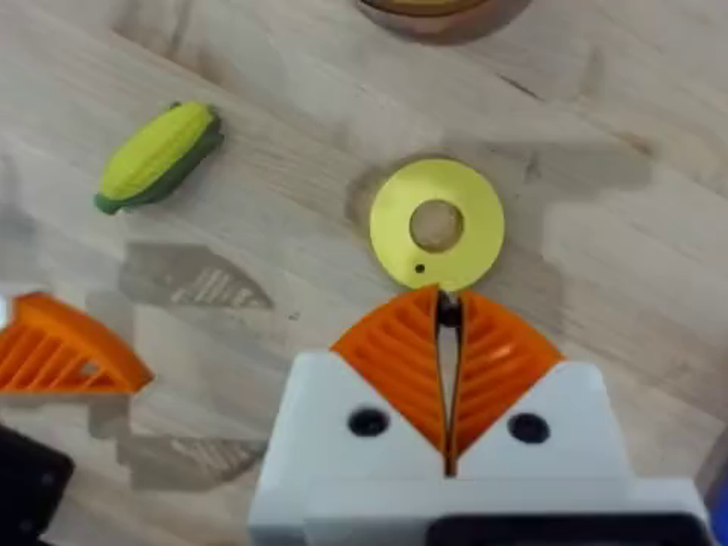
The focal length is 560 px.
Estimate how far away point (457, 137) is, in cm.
36.7
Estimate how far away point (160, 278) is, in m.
0.380
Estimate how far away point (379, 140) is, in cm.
36.7
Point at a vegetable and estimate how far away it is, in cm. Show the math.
Pixel: (160, 152)
Endpoints: (100, 210), (213, 106)
Span in pixels = √((213 - 100)² + (210 - 106)²) = 154 px
Actual span ≈ 9.5 cm
Distance from the camera = focal length · actual span / span in pixels = 560 · 9.5 / 154 = 34.5 cm
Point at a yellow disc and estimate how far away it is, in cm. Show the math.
Pixel: (436, 226)
Endpoints: (370, 225), (504, 225)
Span in pixels = 504 - 370 = 134 px
Actual span ≈ 8.7 cm
Distance from the camera = focal length · actual span / span in pixels = 560 · 8.7 / 134 = 36.4 cm
